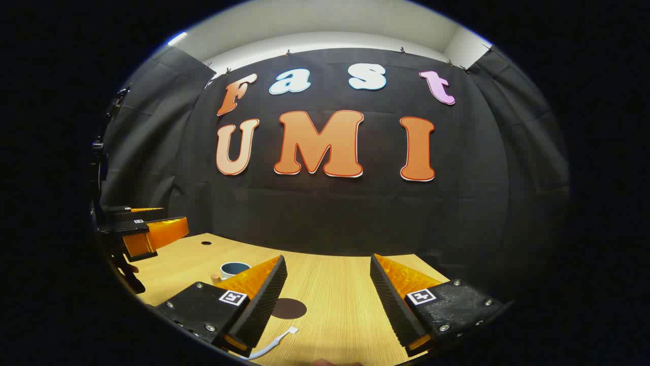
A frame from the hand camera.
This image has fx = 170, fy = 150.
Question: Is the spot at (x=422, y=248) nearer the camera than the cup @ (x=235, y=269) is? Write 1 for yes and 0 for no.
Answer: 0

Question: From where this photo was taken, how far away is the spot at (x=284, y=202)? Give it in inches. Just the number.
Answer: 26.1

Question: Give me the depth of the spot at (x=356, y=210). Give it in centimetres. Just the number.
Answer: 60.4

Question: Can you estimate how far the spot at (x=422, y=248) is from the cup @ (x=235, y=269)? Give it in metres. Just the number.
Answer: 0.680

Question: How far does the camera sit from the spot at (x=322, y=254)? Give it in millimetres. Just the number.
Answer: 632

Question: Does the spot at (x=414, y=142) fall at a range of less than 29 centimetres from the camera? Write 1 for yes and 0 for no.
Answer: 0

